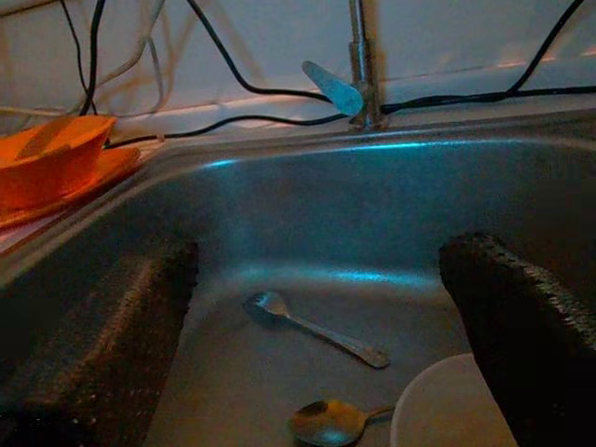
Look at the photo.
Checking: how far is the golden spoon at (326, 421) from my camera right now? About 321 millimetres.
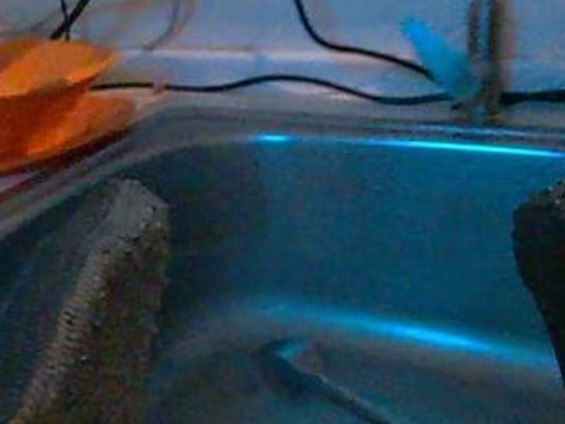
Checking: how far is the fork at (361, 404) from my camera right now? About 507 millimetres.
